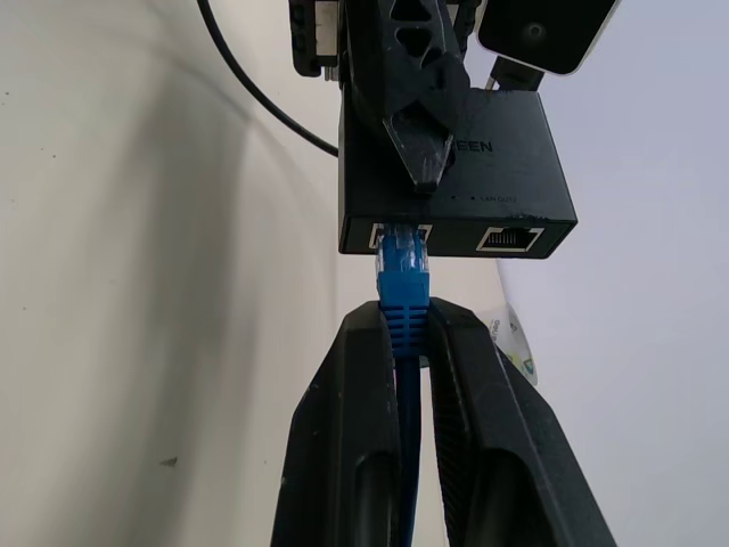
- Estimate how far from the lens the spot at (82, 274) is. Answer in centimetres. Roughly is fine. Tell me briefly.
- The spot at (82, 274) sits 15 centimetres from the camera.
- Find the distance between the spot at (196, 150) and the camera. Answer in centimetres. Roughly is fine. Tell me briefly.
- The estimated depth of the spot at (196, 150) from the camera is 22 centimetres.
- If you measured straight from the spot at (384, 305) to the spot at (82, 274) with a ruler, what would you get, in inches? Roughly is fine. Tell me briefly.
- The straight-line distance between the spot at (384, 305) and the spot at (82, 274) is 4 inches.
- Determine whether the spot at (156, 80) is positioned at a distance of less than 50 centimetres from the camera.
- yep
